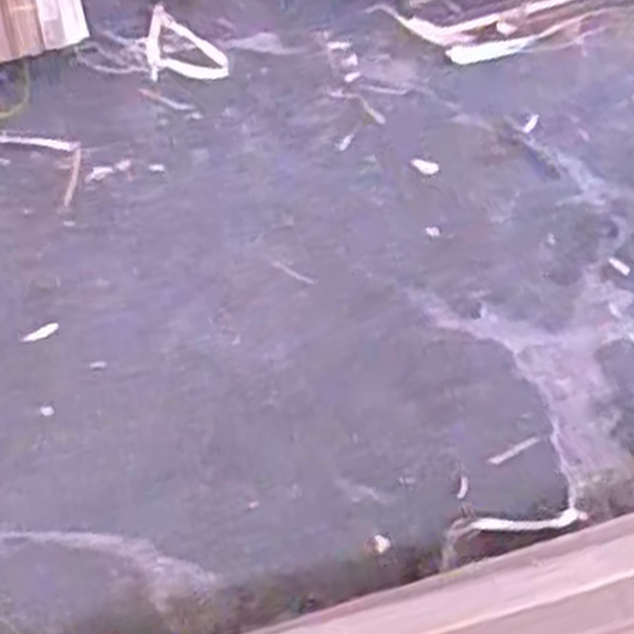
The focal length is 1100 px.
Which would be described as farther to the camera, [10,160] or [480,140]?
[480,140]

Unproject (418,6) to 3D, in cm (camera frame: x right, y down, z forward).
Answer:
(9.8, -30.0, 104.7)

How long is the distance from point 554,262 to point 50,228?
1.220 ft

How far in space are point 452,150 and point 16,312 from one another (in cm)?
38.7

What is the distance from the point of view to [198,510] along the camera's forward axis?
2.122ft

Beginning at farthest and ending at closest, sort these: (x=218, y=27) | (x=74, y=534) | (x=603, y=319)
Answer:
(x=218, y=27)
(x=603, y=319)
(x=74, y=534)

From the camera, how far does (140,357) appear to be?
73.0cm

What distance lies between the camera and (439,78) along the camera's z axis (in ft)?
3.26

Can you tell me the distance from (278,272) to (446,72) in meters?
0.31

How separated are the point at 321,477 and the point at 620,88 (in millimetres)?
512

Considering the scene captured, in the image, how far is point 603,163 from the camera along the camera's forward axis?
92.1 centimetres

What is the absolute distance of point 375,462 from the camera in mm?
683

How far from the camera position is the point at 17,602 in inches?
23.49

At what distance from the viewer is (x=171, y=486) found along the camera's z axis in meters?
0.66

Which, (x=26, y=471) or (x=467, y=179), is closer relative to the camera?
(x=26, y=471)

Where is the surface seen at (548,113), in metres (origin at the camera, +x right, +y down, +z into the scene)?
(0.204, -0.179, 0.969)

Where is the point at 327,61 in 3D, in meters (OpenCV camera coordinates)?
(0.010, -0.230, 0.979)

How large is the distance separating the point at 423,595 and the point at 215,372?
8.36 inches

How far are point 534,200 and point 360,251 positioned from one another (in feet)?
0.52

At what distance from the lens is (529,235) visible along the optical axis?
0.84 m

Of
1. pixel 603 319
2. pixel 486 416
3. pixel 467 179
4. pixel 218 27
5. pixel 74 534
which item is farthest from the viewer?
pixel 218 27

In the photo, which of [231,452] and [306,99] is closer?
[231,452]

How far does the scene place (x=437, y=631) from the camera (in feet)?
1.90
